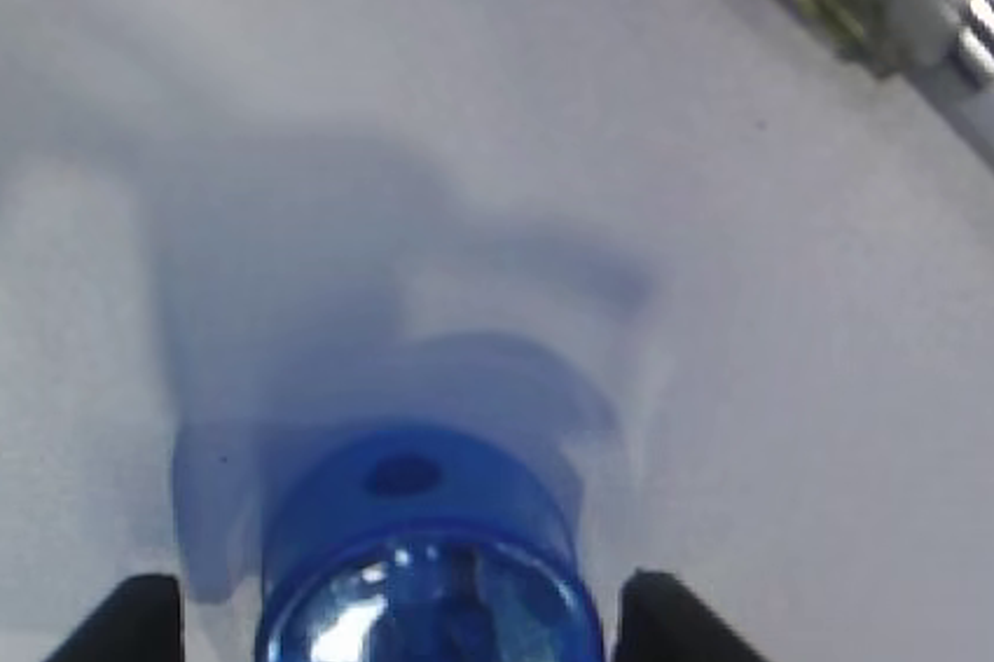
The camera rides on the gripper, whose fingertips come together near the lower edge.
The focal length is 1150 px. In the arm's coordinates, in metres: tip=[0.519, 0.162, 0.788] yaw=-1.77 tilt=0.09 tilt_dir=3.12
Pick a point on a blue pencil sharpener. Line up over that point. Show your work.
Blue pencil sharpener: pixel (431, 656)
Spot straight below the gripper: (401, 659)
Error right in the picture ≈ 0.003 m
Error up in the picture ≈ 0.005 m
Picture right, in the arm's axes = (cos(yaw), sin(yaw)) = (cos(-1.77), sin(-1.77)) = (-0.198, -0.980)
Picture up, in the arm's axes = (-sin(yaw), cos(yaw)) = (0.980, -0.198)
Move = error right * picture right + error up * picture up = 0.003 * (-0.198, -0.980) + 0.005 * (0.980, -0.198) = (0.004, -0.004) m
New position = tip + move = (0.519, 0.162) + (0.004, -0.004) = (0.523, 0.158) m
Length of the move = sqrt(0.004^2 + (-0.004)^2) = 0.006 m
Already lined up (within 0.02 m)? 0.006 < 0.02, so yes
